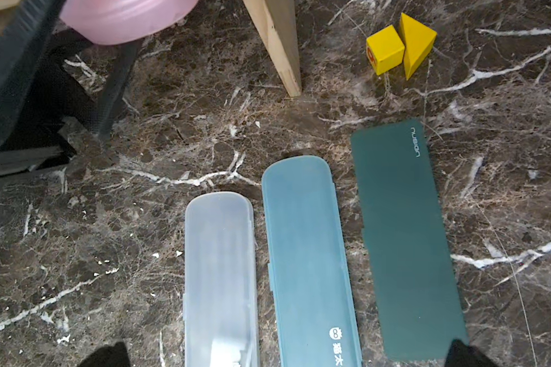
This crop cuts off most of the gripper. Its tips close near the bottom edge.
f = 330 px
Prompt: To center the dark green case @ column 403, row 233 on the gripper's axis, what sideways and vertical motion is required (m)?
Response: Aligning the claw with the dark green case @ column 403, row 233 in the gripper's frame takes 0.109 metres to the right and 0.095 metres down.

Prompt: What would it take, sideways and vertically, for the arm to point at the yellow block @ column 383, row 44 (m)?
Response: Jog 0.100 metres to the right and 0.044 metres up.

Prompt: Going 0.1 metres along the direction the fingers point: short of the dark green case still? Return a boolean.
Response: true

